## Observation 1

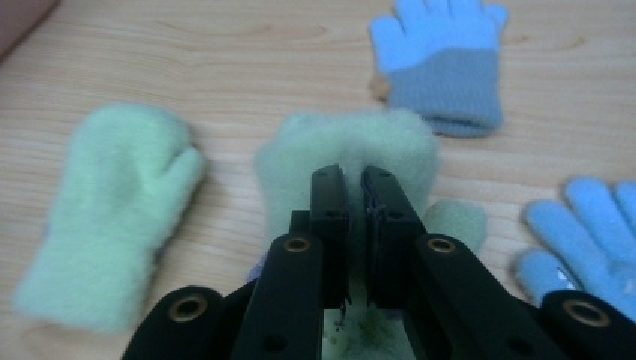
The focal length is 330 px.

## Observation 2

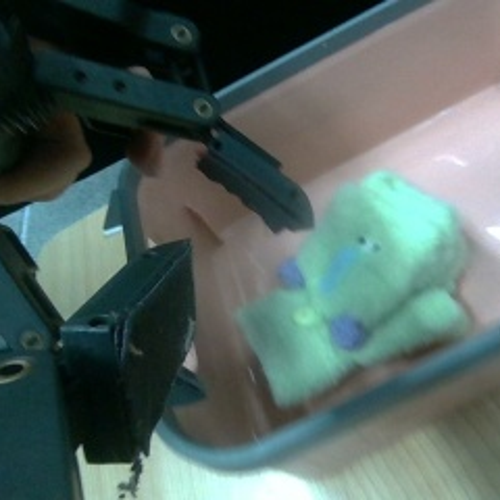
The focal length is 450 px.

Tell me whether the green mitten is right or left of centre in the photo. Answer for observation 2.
right
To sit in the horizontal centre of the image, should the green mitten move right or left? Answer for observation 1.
right
